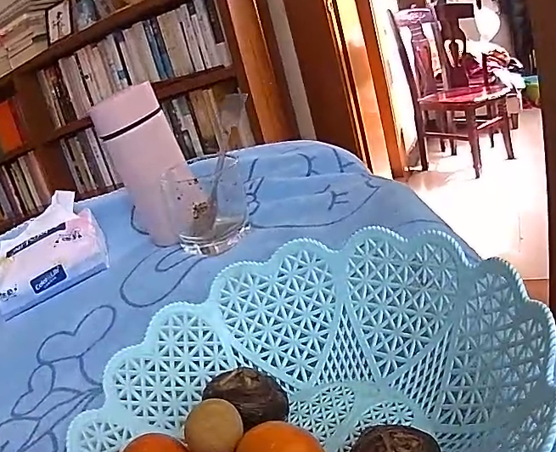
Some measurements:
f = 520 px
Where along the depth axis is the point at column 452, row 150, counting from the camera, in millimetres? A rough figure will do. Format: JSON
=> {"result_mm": 2983}
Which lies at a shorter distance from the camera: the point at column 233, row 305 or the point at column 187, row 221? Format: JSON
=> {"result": "point at column 233, row 305"}
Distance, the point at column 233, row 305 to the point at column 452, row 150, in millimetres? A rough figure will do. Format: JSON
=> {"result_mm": 2937}
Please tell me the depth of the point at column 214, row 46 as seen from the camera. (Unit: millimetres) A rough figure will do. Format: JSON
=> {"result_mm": 1368}
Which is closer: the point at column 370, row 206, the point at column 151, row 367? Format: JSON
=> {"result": "point at column 151, row 367"}
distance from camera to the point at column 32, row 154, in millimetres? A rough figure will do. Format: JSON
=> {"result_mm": 1775}
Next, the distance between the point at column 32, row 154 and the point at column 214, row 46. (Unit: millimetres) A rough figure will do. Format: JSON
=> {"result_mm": 849}
